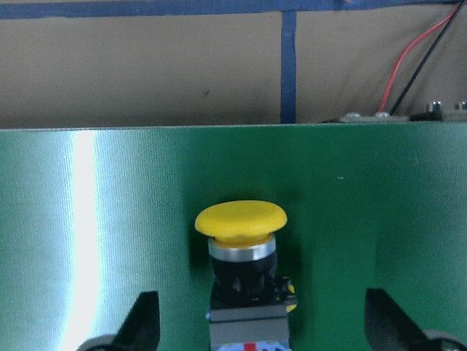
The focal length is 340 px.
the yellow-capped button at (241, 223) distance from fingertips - 4.1 centimetres
